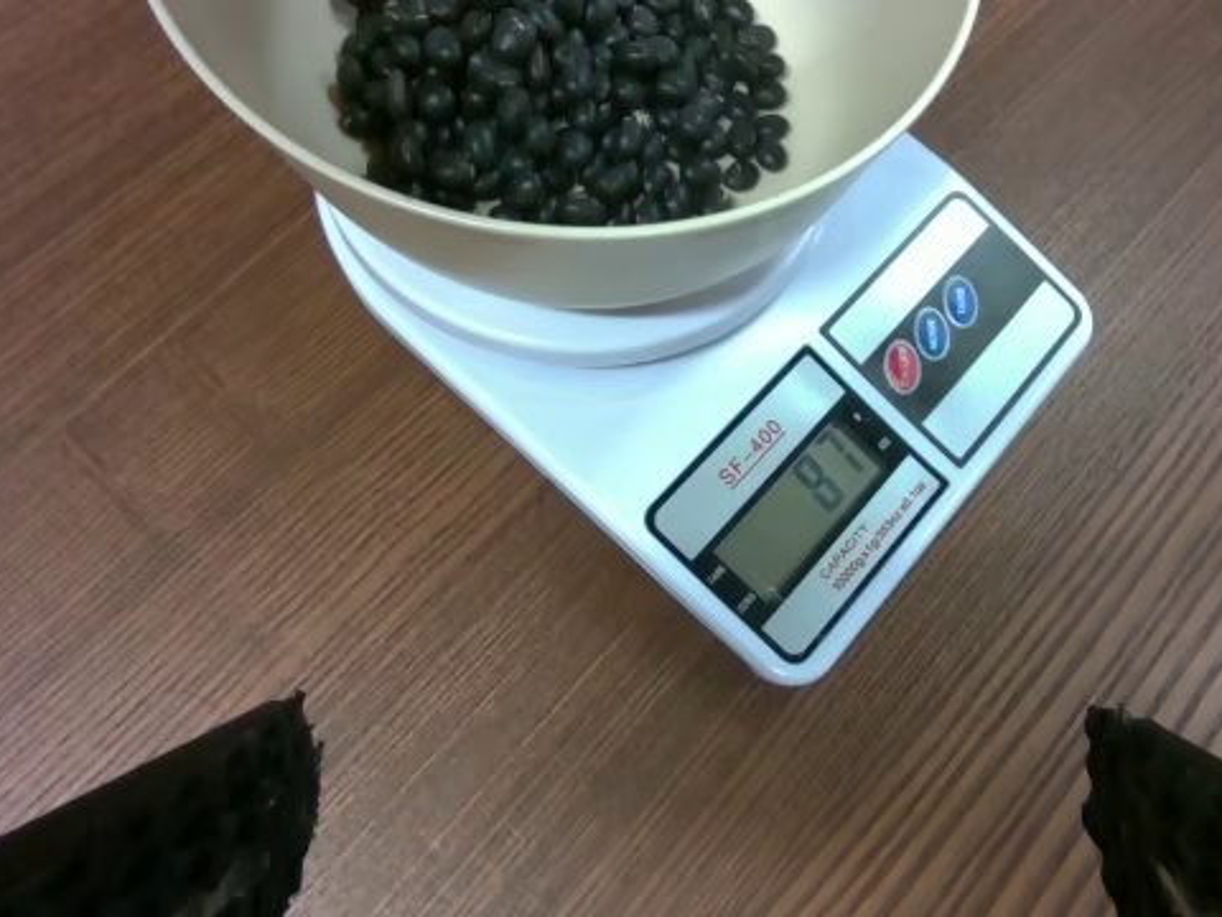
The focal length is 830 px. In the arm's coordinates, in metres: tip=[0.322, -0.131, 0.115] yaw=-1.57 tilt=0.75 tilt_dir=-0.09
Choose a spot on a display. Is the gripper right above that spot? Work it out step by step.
Display: pixel (810, 500)
Where the gripper would land: (669, 729)
Offset right in the image ≈ 0.035 m
Offset up in the image ≈ 0.059 m
Image right, in the arm's axes = (cos(yaw), sin(yaw)) = (cos(-1.57), sin(-1.57)) = (0.001, -1.000)
Image up, in the arm's axes = (-sin(yaw), cos(yaw)) = (1.000, 0.001)
Move = offset right × image right + offset up × image up = 0.035 × (0.001, -1.000) + 0.059 × (1.000, 0.001) = (0.059, -0.035) m
Goal = tip + move = (0.322, -0.131) + (0.059, -0.035) = (0.381, -0.166) m
Length of the move = √(0.059² + (-0.035)²) = 0.069 m
Lined up (within 0.02 m)? 0.069 ≥ 0.02, so no
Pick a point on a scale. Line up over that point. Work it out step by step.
Scale: pixel (772, 421)
Where the gripper would land: (669, 729)
Offset right in the image ≈ 0.025 m
Offset up in the image ≈ 0.079 m
Image right, in the arm's axes = (cos(yaw), sin(yaw)) = (cos(-1.57), sin(-1.57)) = (0.001, -1.000)
Image up, in the arm's axes = (-sin(yaw), cos(yaw)) = (1.000, 0.001)
Move = offset right × image right + offset up × image up = 0.025 × (0.001, -1.000) + 0.079 × (1.000, 0.001) = (0.079, -0.025) m
Goal = tip + move = (0.322, -0.131) + (0.079, -0.025) = (0.401, -0.156) m
Length of the move = √(0.079² + (-0.025)²) = 0.083 m
Lined up before moving (within 0.02 m)? 0.083 ≥ 0.02, so no
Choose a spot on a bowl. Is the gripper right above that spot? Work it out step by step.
Bowl: pixel (866, 49)
Where the gripper would land: (669, 729)
Offset right in the image ≈ 0.043 m
Offset up in the image ≈ 0.165 m
Image right, in the arm's axes = (cos(yaw), sin(yaw)) = (cos(-1.57), sin(-1.57)) = (0.001, -1.000)
Image up, in the arm's axes = (-sin(yaw), cos(yaw)) = (1.000, 0.001)
Move = offset right × image right + offset up × image up = 0.043 × (0.001, -1.000) + 0.165 × (1.000, 0.001) = (0.165, -0.043) m
Goal = tip + move = (0.322, -0.131) + (0.165, -0.043) = (0.487, -0.174) m
Length of the move = √(0.165² + (-0.043)²) = 0.171 m
Lined up (within 0.02 m)? 0.171 ≥ 0.02, so no
